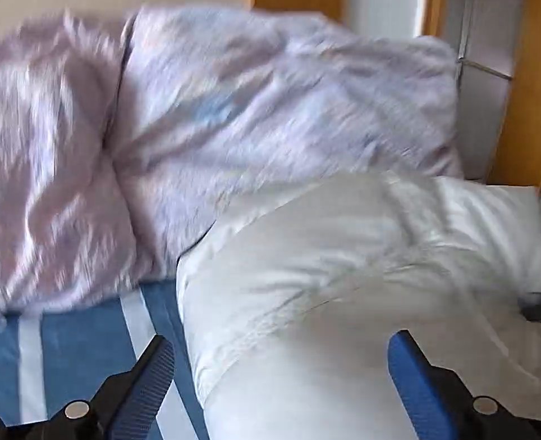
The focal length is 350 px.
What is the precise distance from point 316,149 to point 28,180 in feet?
1.115

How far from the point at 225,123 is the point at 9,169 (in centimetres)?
26.2

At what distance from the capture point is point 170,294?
0.385 meters

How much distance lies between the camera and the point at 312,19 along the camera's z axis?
0.400m

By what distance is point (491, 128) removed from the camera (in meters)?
1.249

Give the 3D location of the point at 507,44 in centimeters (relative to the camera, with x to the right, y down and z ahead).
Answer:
(98.4, -77.2, 106.5)

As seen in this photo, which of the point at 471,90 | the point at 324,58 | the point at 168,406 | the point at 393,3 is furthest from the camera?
the point at 471,90

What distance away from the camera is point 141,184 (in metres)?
0.390

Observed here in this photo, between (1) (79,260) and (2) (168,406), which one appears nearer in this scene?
(2) (168,406)

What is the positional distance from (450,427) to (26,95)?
0.430 meters

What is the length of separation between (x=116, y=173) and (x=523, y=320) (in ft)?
1.426

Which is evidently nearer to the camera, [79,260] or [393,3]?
[79,260]

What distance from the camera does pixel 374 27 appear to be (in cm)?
54.6

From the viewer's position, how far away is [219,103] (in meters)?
0.384

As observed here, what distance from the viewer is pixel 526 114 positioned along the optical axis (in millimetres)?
1128

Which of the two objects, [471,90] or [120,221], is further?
[471,90]

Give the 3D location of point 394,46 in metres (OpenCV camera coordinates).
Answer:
(0.190, -0.276, 0.468)

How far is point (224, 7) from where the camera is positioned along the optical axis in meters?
0.363

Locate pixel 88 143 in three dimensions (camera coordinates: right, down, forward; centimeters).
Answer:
(-20.5, -9.0, 34.5)

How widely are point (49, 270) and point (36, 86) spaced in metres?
0.201

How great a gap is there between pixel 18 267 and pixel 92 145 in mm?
160

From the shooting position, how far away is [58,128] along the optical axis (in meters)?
0.307

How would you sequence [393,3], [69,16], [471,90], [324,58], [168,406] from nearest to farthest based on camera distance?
[168,406] < [69,16] < [324,58] < [393,3] < [471,90]
